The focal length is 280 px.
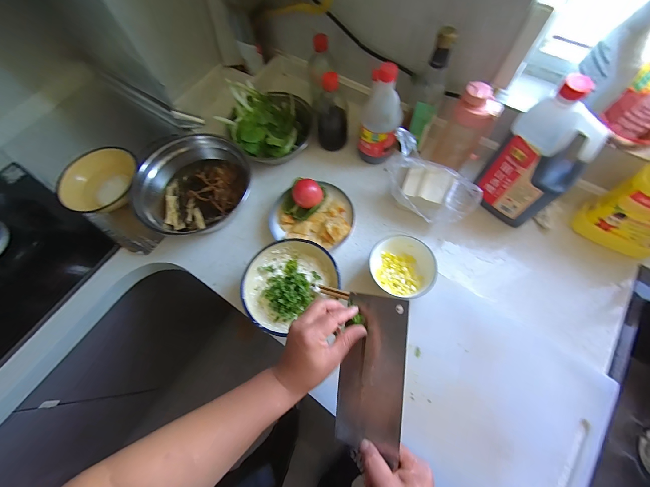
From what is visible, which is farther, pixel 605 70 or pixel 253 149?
pixel 253 149

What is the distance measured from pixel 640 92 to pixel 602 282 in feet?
1.159

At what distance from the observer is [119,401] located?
938 mm

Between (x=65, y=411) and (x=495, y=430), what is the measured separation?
1.070 m

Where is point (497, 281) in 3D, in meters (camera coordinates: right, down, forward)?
(0.349, 0.078, 0.563)

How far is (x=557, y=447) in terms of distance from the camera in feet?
1.493

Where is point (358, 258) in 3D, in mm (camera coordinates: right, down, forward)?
(70, 32, 592)

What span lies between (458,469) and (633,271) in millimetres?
533

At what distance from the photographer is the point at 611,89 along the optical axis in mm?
445

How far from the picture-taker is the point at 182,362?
1.159m

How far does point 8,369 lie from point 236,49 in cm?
90.9

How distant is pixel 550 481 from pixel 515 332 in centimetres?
22.4

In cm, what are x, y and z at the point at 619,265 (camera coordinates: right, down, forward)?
(61.9, 4.6, 58.4)

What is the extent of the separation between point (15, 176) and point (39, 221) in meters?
0.202

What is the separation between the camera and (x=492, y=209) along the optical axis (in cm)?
60.8

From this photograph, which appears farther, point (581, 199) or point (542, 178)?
point (581, 199)

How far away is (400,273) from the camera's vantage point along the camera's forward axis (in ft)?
1.752

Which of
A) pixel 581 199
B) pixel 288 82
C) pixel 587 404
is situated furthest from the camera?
pixel 288 82

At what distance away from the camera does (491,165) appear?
0.544 m

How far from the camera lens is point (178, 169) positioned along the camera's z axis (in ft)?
2.201

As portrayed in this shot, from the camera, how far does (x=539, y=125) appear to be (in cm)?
45.0

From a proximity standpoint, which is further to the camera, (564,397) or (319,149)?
(319,149)

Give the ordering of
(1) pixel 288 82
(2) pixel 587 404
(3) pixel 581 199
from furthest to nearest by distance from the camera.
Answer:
(1) pixel 288 82 → (3) pixel 581 199 → (2) pixel 587 404
